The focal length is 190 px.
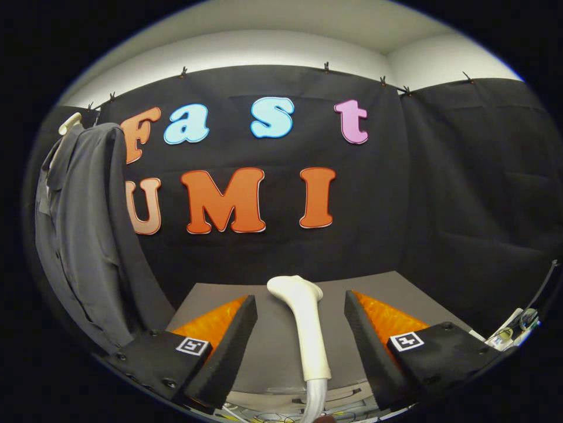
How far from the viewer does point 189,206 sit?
753mm

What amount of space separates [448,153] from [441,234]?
0.465 m

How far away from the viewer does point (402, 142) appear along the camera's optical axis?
2.711 feet

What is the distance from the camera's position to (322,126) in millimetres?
781

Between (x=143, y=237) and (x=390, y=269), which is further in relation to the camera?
(x=390, y=269)

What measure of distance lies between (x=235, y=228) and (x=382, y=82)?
1275mm

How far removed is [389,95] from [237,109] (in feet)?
2.875

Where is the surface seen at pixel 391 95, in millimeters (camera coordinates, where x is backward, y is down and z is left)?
(-764, -808, -627)

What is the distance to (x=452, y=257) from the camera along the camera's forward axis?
585 millimetres

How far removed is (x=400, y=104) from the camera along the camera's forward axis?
2.536ft

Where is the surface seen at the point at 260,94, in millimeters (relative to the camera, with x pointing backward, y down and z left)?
(-714, -626, 115)

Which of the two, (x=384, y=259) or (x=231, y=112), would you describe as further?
(x=384, y=259)

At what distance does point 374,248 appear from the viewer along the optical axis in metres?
0.922

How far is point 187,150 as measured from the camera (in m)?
0.710

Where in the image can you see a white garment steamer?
(307, 319)

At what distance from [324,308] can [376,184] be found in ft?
2.567

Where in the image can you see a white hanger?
(69, 123)

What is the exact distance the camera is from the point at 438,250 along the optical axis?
67.3cm

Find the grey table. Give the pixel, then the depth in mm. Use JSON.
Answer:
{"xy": [389, 287], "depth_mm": 343}

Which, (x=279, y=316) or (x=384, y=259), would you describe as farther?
(x=384, y=259)

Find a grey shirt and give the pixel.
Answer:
(78,235)
